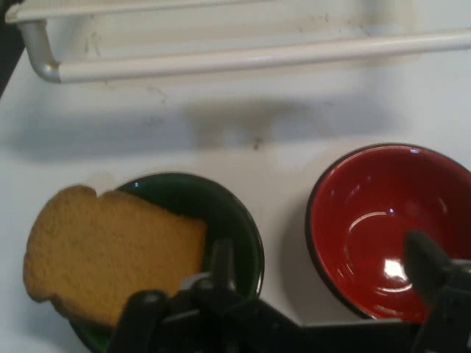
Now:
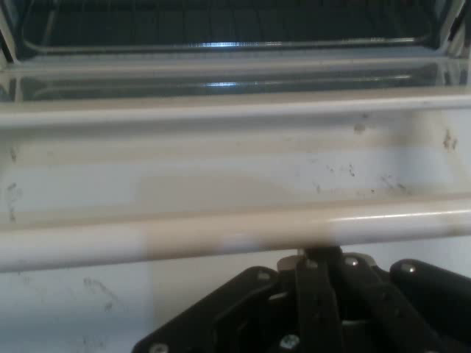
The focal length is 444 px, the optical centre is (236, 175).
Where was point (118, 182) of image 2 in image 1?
[162, 30]
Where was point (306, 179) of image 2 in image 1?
[293, 24]
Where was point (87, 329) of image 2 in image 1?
[152, 113]
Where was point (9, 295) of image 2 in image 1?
[103, 96]
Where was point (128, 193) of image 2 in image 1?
[170, 37]
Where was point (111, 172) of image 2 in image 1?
[157, 23]
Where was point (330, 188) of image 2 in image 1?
[309, 30]
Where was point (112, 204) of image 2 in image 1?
[160, 44]
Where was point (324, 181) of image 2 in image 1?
[306, 25]
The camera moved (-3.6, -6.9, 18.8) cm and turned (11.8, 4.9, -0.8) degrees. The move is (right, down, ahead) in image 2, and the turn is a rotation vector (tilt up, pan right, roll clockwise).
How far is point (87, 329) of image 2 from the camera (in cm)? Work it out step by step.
Same point in image 1: (152, 113)
Lens distortion: small
With the camera's turn undone = (152, 113) rotated by (-11.8, -4.9, 0.8) degrees = (113, 203)
Shift in y = 203 - 329 = -126 px
Pixels from centre = 203 - 175 = 28 px
Depth = (focal length * move down - pixels from centre * move ahead) / shift = (444 * (-6.9) - 28 * 18.8) / (-126) = (-3063.6 - 526.4) / (-126) = -3590 / (-126) = 28.5 cm
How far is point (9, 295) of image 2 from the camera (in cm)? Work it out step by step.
Same point in image 1: (103, 96)
Lens distortion: small
With the camera's turn undone = (103, 96) rotated by (-11.8, -4.9, 0.8) degrees = (63, 185)
Shift in y = 185 - 295 = -110 px
Pixels from centre = 185 - 175 = 10 px
Depth = (focal length * move down - pixels from centre * move ahead) / shift = (444 * (-6.9) - 10 * 18.8) / (-110) = (-3063.6 - 188) / (-110) = -3251.6 / (-110) = 29.6 cm
